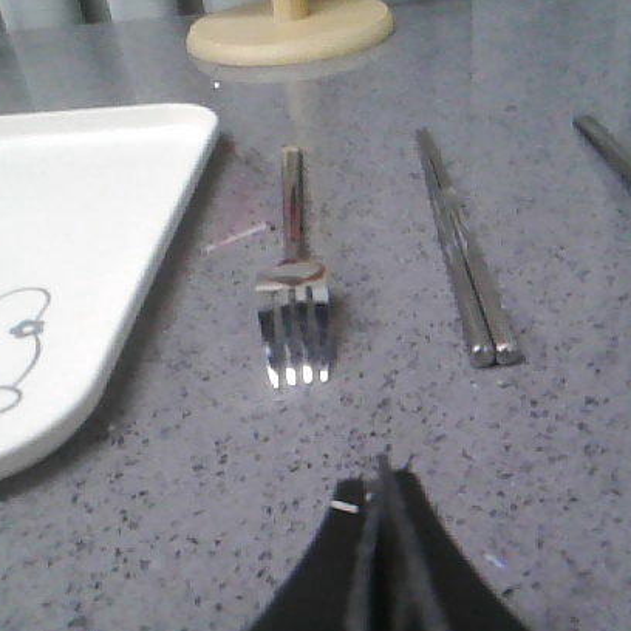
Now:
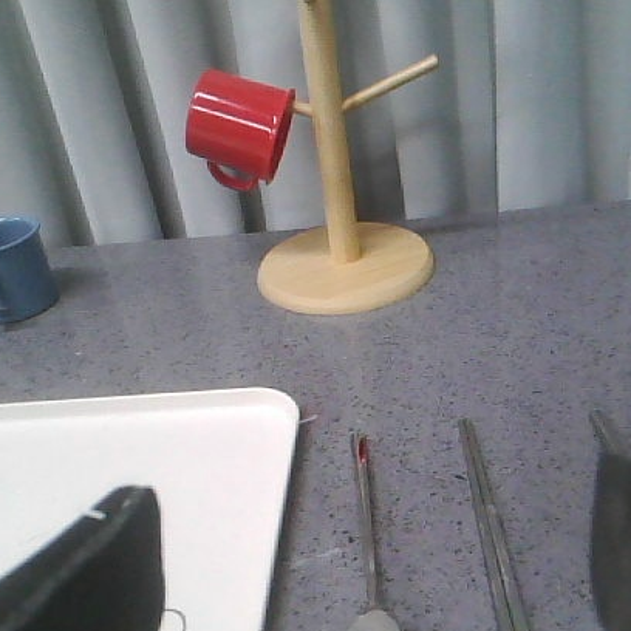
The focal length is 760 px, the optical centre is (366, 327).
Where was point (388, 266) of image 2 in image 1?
[341, 22]
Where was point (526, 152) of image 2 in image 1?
out of view
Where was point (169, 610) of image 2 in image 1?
[30, 288]
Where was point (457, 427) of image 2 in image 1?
[412, 139]
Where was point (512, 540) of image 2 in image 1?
[475, 219]
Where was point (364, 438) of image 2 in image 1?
[298, 148]
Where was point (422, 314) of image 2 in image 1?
[378, 60]
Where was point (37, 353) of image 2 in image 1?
out of view
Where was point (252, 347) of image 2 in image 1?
[174, 91]
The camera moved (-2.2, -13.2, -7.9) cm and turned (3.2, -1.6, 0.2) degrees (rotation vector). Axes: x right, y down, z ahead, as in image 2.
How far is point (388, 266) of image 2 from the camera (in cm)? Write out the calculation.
Match in image 1: (341, 22)
Lens distortion: small
Corrected for the turn = (341, 22) rotated by (-3.2, 1.6, -0.2) degrees = (362, 70)
Shift in y = 70 - 266 = -196 px
Pixels from centre = 70 - 327 = -257 px
Depth = (focal length * move down - pixels from centre * move ahead) / shift = (760 * (-13.2) - (-257) * (-7.9)) / (-196) = (-10032 - 2030.3) / (-196) = -12062.3 / (-196) = 61.5 cm
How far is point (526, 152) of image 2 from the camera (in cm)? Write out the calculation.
Match in image 1: out of view, so can't triangulate
Depth ~ 68.9 cm
